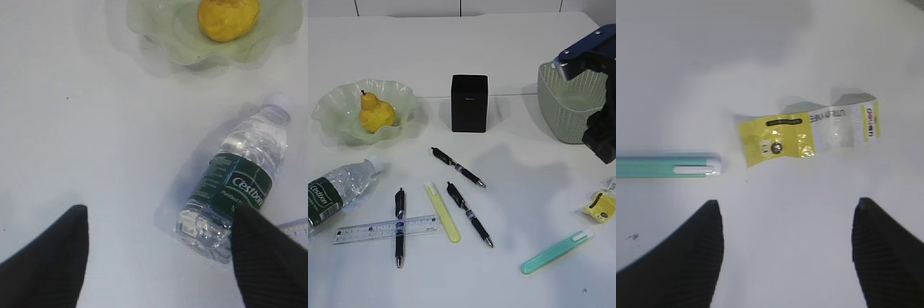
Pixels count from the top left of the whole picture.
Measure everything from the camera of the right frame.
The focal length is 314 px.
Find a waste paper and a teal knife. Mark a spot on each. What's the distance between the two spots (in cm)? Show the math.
Waste paper: at (808, 137), depth ≈ 27.2 cm
Teal knife: at (648, 166), depth ≈ 24.6 cm
Gap in the image plane ≈ 12.8 cm
Depth gap = 27.2 − 24.6 = 2.6 cm
Straight-line distance = √(gap in the image plane² + depth gap²) = √(12.8² + 2.6²) = 13.1 cm
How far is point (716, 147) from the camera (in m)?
0.268
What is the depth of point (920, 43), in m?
0.306
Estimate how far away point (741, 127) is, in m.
0.261
